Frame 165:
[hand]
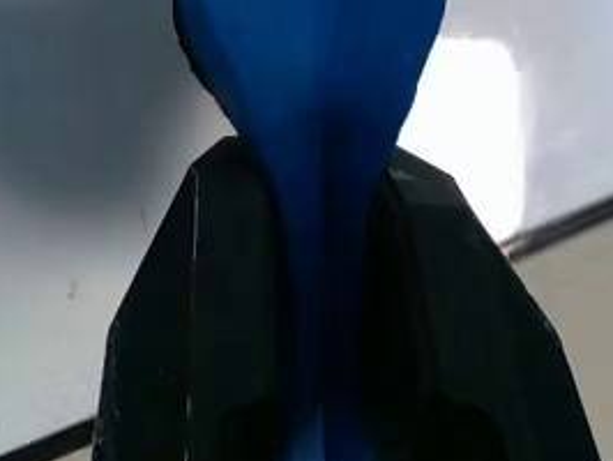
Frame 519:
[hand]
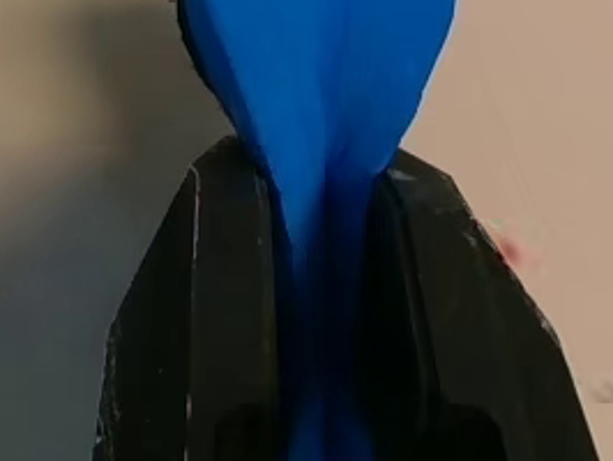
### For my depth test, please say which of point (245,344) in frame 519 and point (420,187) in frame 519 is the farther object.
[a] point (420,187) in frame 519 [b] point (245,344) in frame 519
[a]

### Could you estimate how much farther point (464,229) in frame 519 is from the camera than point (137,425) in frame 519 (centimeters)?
2.0cm

